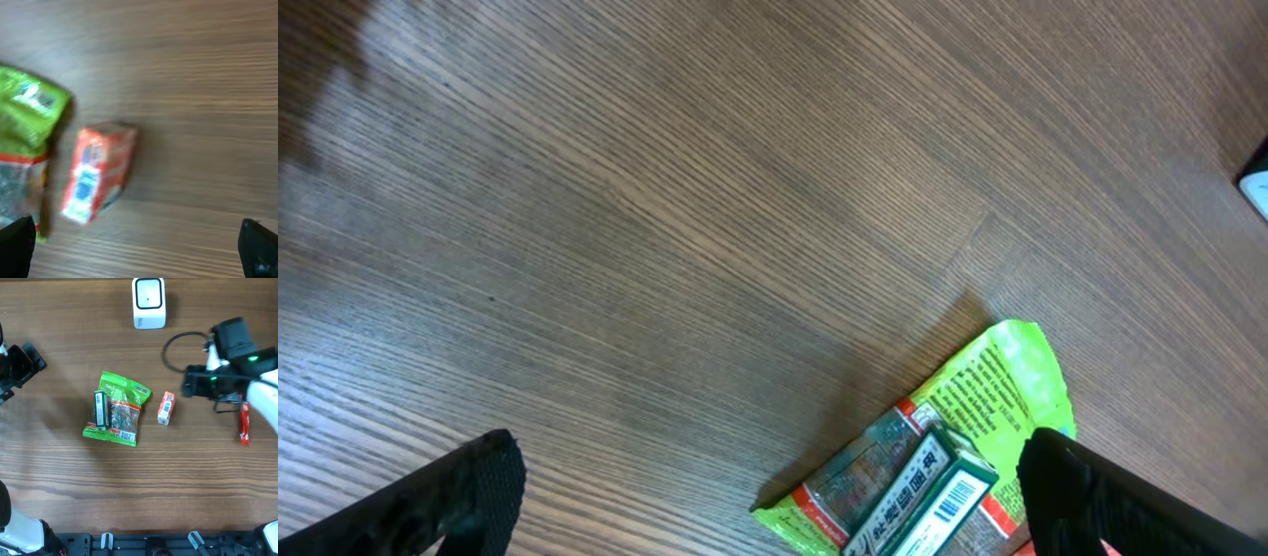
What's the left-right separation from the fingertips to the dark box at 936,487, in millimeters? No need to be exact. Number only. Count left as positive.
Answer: -76
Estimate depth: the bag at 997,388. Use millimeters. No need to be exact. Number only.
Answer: 270
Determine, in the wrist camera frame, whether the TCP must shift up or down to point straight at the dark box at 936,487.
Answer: down
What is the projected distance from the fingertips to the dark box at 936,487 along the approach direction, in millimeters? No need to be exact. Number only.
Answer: 96
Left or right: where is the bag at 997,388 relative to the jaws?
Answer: right
